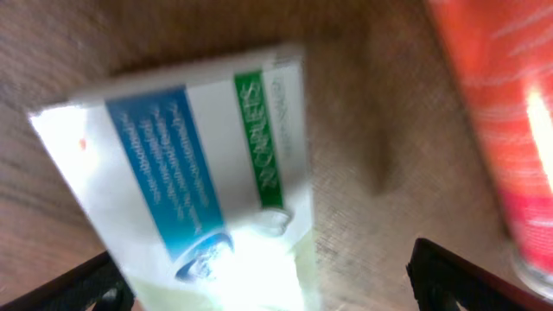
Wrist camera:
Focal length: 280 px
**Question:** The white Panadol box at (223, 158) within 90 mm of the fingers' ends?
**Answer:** yes

